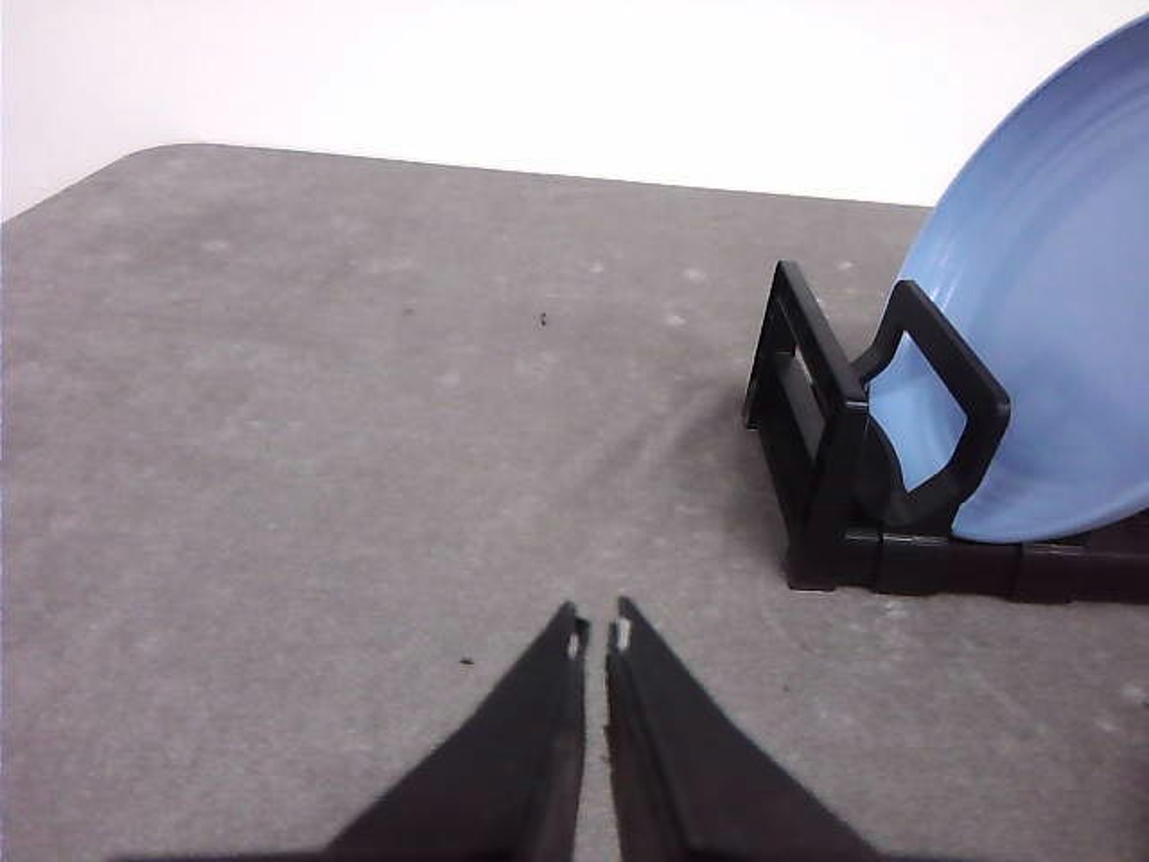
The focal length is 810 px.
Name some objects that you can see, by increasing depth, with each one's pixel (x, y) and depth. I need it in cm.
black dish rack: [850, 518]; 30.4 cm
blue plate: [1036, 250]; 34.1 cm

